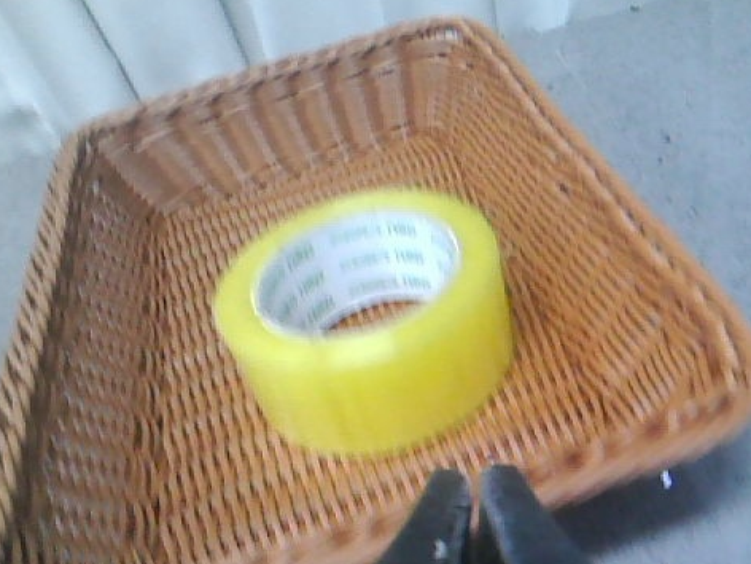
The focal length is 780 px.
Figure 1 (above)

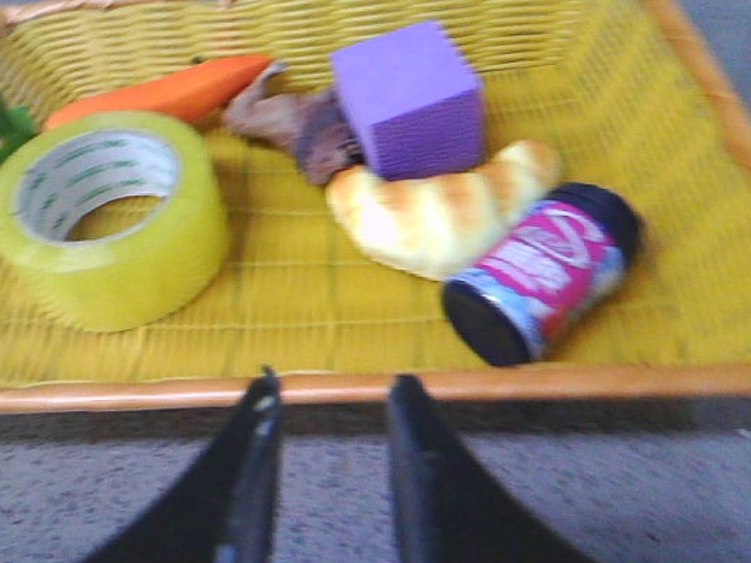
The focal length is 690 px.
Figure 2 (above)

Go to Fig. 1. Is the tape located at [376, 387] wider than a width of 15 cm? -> No.
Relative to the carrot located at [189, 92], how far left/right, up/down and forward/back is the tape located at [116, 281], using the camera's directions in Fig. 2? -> Left by 1.4 cm, down by 10.5 cm, back by 9.1 cm.
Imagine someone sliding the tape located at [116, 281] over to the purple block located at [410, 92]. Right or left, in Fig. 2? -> Right.
